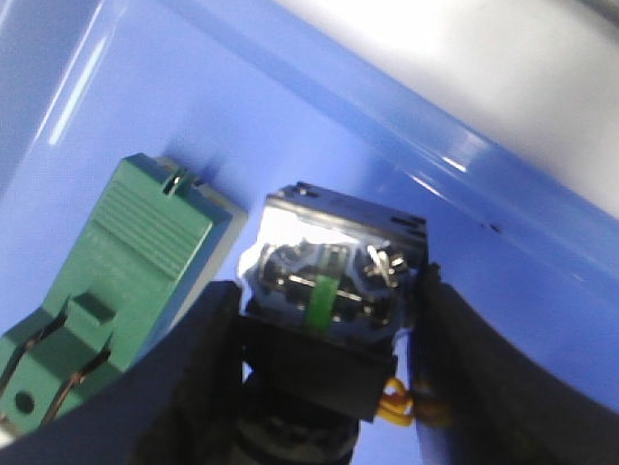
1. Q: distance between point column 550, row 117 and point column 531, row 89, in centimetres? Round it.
Roughly 1 cm
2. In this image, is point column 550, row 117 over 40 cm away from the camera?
No
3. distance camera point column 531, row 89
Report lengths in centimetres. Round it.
Roughly 18 cm
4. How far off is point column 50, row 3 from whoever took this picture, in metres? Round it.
Roughly 0.21 m
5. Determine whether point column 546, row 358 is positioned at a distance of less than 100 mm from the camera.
No
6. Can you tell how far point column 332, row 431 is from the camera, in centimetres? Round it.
Roughly 12 cm
